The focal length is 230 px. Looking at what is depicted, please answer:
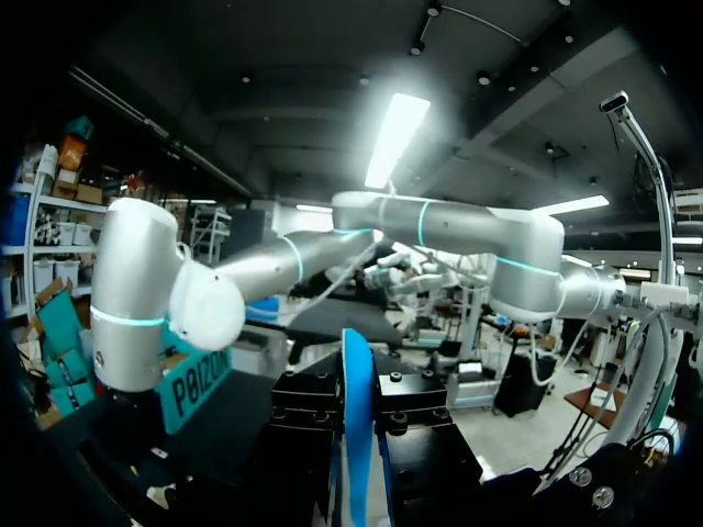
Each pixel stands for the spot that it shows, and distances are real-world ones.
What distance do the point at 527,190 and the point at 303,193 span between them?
5579 millimetres

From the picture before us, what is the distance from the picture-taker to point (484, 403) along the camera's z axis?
1.626 meters

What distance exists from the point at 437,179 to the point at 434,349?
3044mm

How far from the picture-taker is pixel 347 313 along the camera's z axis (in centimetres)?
193.7

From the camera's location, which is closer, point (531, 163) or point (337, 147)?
point (531, 163)

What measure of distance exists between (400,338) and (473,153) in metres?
2.725

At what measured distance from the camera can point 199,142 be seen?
106.27 inches

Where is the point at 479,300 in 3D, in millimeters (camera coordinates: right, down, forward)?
(1104, 275, 1912)

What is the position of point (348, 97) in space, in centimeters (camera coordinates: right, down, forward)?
(-12.7, -219.3, 234.4)

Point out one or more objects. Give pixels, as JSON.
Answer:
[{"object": "insole", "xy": [357, 407]}]

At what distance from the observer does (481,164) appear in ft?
11.060

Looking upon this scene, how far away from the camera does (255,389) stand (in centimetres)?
60.9

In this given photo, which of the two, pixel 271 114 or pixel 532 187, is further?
pixel 532 187

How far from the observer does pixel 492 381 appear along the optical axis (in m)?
1.661

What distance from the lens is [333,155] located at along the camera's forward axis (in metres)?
4.507

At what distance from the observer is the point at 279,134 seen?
3.718 meters

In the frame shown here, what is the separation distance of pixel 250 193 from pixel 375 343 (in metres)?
5.789
